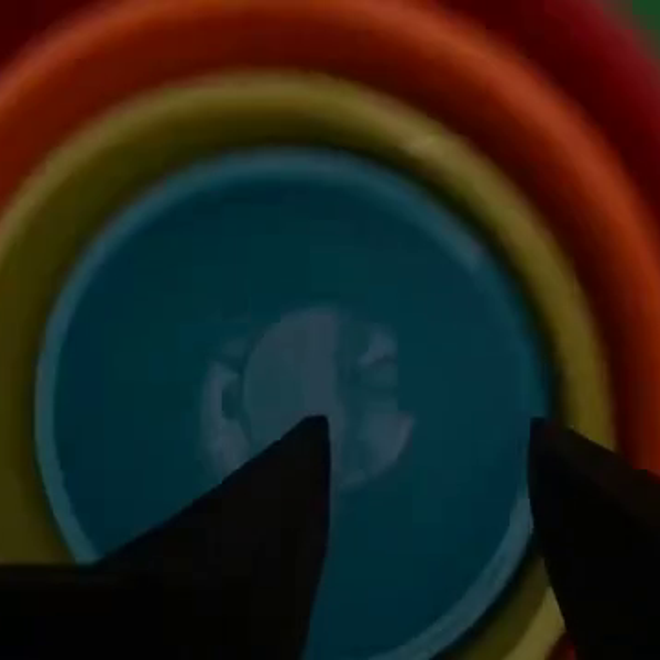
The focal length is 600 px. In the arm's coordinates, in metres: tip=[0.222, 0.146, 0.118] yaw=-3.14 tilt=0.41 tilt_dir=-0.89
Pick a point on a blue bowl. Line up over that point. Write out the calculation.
Blue bowl: at (149, 404)
Going straight down, the gripper lands at: (463, 390)
Gap right in the image ~ -0.106 m
Gap up in the image ~ -0.010 m
Image right, in the arm's axes = (cos(yaw), sin(yaw)) = (cos(-3.14), sin(-3.14)) = (-1.000, -0.002)
Image up, in the arm's axes = (-sin(yaw), cos(yaw)) = (0.002, -1.000)
Move = gap right * image right + gap up * image up = -0.106 * (-1.000, -0.002) + (-0.010) * (0.002, -1.000) = (0.106, 0.010) m
New position = tip + move = (0.222, 0.146) + (0.106, 0.010) = (0.328, 0.156) m
Length of the move = sqrt(0.106**2 + 0.010**2) = 0.106 m
Lined up before moving (within 0.02 m)? 0.106 >= 0.02, so no
